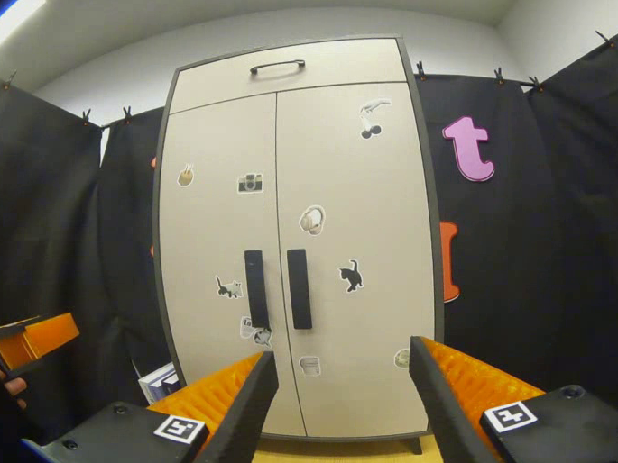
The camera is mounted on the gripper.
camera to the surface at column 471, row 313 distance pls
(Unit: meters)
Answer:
0.721 meters
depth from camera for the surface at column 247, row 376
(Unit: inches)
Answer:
4.8 inches
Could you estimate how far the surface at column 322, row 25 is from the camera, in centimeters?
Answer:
122.8 centimeters
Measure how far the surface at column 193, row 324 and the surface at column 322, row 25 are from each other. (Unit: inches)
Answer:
66.6 inches
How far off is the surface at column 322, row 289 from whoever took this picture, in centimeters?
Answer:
46.0 centimeters
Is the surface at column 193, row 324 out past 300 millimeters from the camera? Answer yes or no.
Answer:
yes
